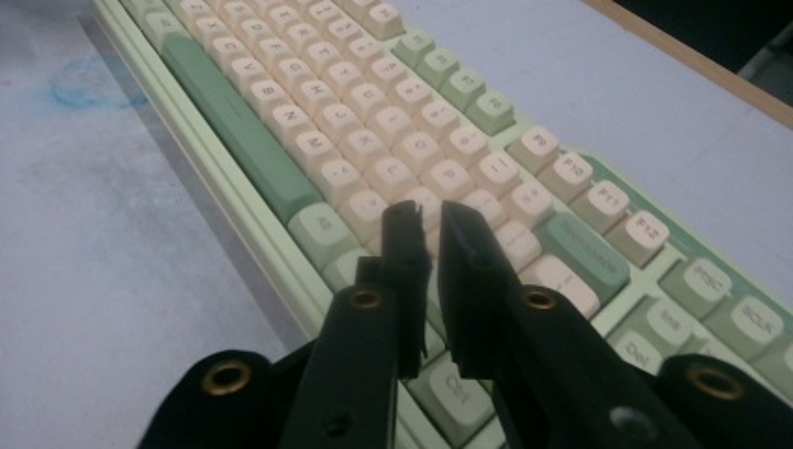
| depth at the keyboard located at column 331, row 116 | 17.7 cm |
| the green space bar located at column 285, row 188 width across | 1.7 cm |
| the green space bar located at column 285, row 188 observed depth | 15.2 cm |
